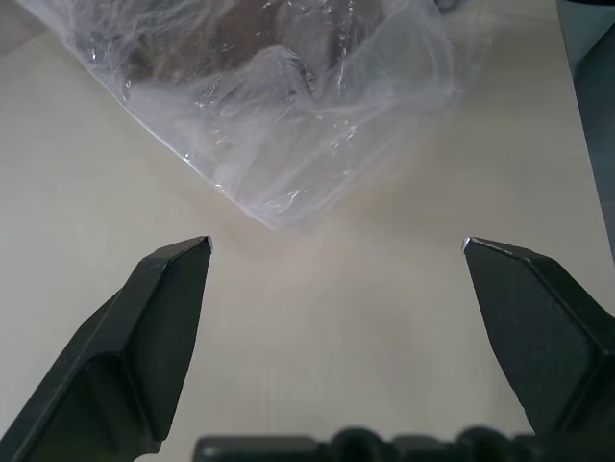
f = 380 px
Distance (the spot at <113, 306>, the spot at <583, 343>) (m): 0.08
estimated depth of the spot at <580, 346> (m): 0.06
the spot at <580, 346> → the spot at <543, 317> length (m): 0.01
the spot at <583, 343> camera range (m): 0.06
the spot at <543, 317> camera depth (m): 0.07
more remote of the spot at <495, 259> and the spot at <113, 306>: spot at <495, 259>
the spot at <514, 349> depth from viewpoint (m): 0.08
